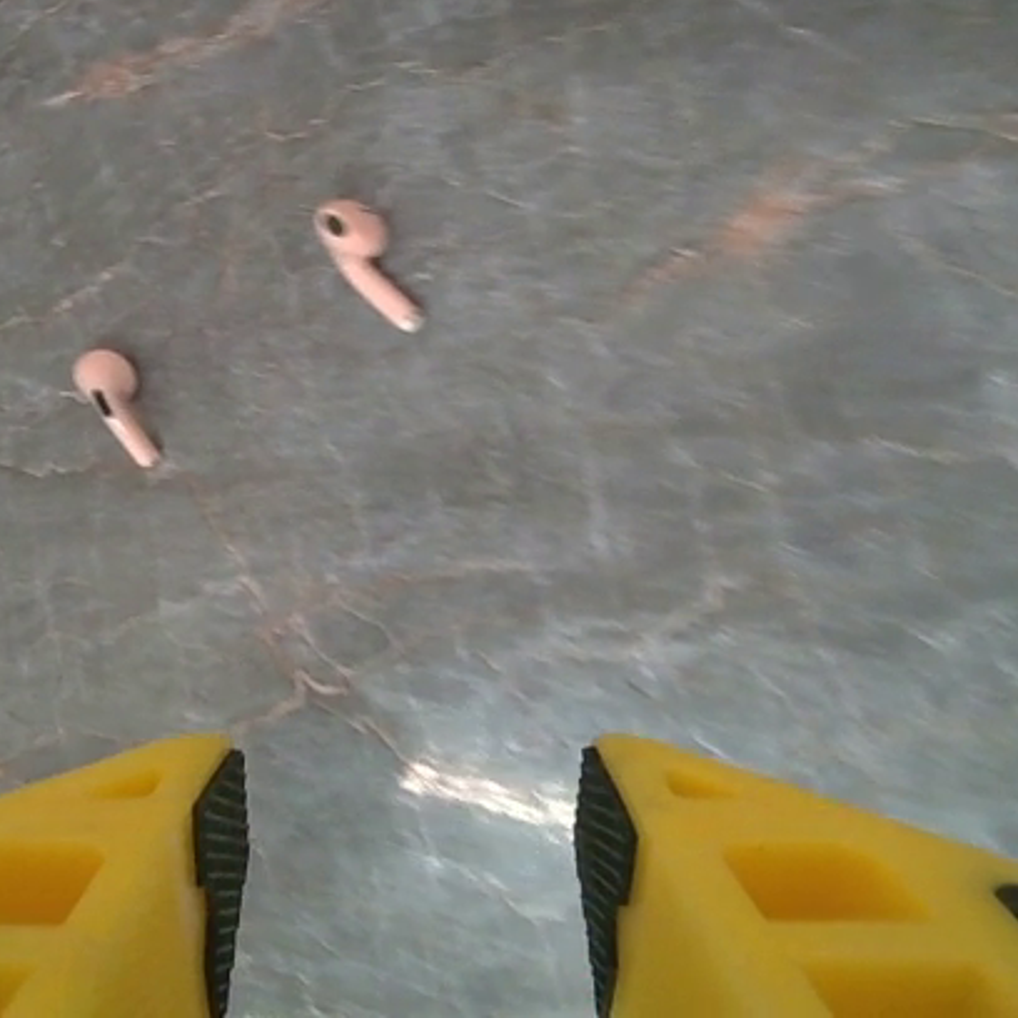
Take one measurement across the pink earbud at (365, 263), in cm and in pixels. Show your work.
True span ≈ 2.9 cm
Edge pixels: (340, 199), (389, 322)
Apparent span = sqrt((389 - 340)^2 + (322 - 199)^2) = 132 px
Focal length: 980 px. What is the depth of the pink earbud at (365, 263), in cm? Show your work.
Depth = focal length * true span / apparent span = 980 * 2.9 / 132 = 21.5 cm
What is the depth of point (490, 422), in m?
0.216
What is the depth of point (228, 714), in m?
0.258
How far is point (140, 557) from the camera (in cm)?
26.5
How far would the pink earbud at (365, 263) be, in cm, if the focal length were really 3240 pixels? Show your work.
Depth = focal length * true span / apparent span = 3240 * 2.9 / 132 = 71.2 cm
